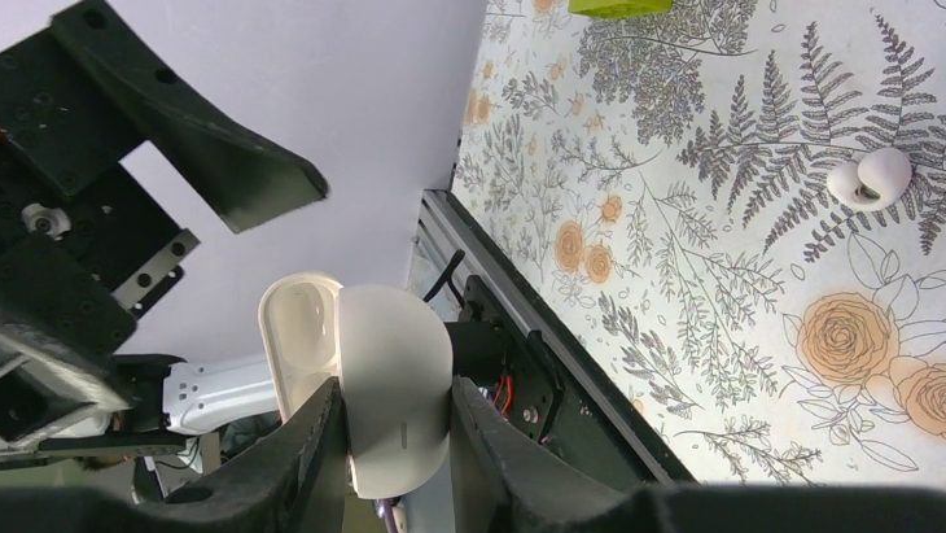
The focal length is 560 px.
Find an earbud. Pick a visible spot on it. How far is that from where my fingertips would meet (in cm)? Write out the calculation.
Where the fingertips would meet: at (398, 386), depth ~ 14.9 cm
Earbud: at (867, 184), depth ~ 21.6 cm
Forward = object depth - fingertip depth = 21.6 - 14.9 = 6.7 cm
Right of the fingertips ~ 18.3 cm
Down from the fingertips ~ -7.0 cm
Straight-line distance = sqrt(forward**2 + right**2 + down**2) = sqrt(6.7**2 + 18.3**2 + (-7.0)**2) = 20.7 cm
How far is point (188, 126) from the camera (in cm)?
19.8
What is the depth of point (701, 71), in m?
0.31
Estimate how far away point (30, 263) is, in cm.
19.7
